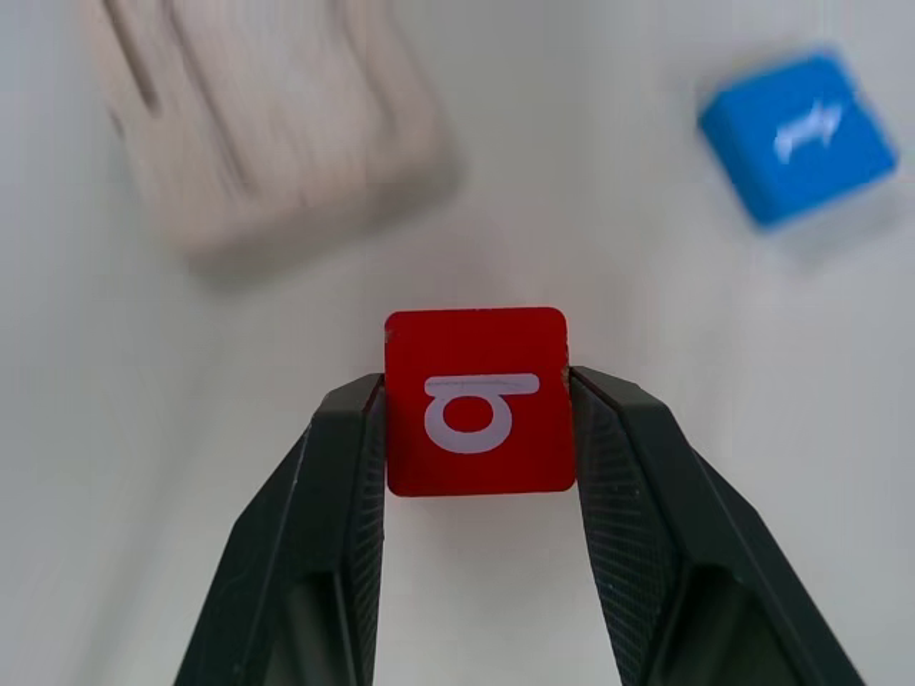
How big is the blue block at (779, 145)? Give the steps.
Physical size ≈ 3.2 cm
Endpoints: (729, 174), (862, 99)
Size in pixels = √((862 - 729)² + (174 - 99)²) = 153 px
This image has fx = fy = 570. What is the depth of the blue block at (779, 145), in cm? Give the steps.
Distance = focal length × physical size / size in pixels = 570 × 3.2 / 153 = 11.9 cm
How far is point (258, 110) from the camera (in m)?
0.12
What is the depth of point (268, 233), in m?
0.12
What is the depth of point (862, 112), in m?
0.12
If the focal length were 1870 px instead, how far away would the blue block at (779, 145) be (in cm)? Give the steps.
Distance = focal length × physical size / size in pixels = 1870 × 3.2 / 153 = 39.1 cm
